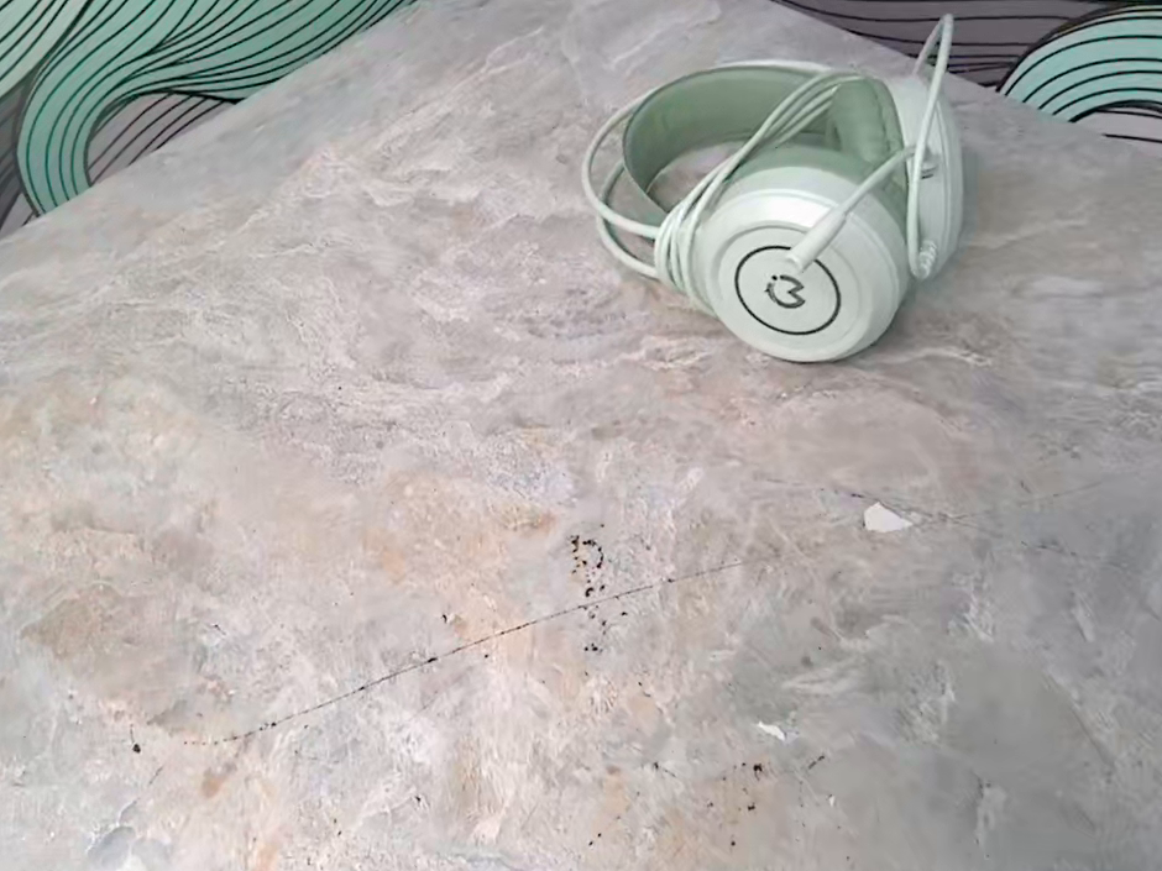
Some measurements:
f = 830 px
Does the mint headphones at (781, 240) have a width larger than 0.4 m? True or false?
false
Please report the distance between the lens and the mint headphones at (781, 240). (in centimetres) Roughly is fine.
39
